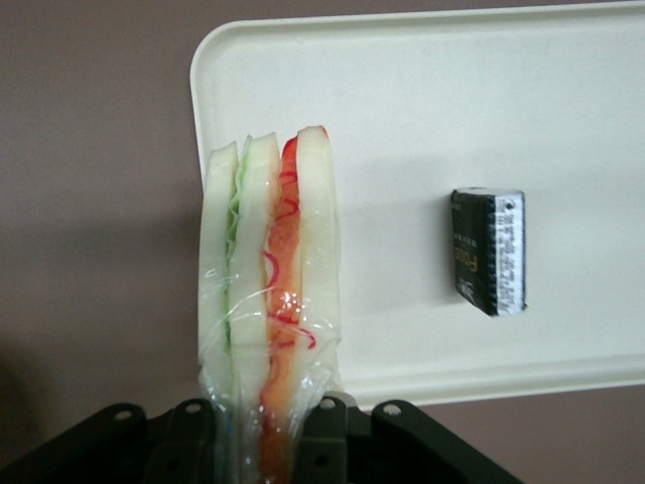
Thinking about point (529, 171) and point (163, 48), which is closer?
point (163, 48)

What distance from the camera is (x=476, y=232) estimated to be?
237 millimetres

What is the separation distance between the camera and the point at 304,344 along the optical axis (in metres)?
0.117

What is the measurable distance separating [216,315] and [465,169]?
0.689 feet

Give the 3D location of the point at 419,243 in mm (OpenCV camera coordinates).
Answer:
(67, -3, 276)

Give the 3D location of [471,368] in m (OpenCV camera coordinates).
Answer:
(0.111, 0.092, 0.296)

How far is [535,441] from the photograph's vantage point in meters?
0.311

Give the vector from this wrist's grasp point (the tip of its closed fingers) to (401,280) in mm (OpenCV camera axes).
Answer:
(67, -28, 117)

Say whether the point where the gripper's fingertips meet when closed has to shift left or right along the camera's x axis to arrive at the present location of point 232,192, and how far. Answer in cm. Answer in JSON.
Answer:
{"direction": "left", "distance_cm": 2.2}

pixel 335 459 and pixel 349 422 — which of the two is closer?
pixel 335 459

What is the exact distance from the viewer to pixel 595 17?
0.832 feet

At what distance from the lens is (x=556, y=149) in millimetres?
268

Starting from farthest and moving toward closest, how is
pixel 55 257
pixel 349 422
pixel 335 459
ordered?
pixel 55 257, pixel 349 422, pixel 335 459

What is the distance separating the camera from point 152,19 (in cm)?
24.3

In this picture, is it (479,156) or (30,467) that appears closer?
(30,467)

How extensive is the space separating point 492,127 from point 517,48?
5.2 centimetres

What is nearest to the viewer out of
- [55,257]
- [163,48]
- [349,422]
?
[349,422]

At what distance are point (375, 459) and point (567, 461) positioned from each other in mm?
303

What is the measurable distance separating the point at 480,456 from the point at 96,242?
26.6 cm

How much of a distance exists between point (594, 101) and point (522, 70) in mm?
55

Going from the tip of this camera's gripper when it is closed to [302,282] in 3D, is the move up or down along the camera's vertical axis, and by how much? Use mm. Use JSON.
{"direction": "up", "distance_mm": 41}

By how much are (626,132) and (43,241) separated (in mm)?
407

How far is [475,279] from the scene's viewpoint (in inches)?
9.57

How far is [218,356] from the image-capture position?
11.7 cm

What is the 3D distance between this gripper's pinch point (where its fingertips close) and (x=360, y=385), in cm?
14.6

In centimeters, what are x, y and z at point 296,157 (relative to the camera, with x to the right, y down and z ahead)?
(-1.1, -3.3, 14.4)

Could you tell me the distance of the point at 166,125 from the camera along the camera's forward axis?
0.255 meters
